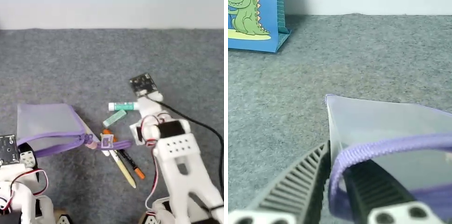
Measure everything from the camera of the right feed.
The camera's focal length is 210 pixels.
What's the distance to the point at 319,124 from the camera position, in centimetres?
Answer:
About 30.3 cm from the camera.
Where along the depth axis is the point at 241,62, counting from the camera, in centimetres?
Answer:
It's 41.1 cm away.
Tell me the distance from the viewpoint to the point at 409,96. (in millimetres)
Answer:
About 316 mm.
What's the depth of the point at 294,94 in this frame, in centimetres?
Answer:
It's about 34.4 cm away.
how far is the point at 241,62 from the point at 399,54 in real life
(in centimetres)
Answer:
Estimated: 29.7 cm.
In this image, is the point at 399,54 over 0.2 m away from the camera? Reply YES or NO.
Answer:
YES
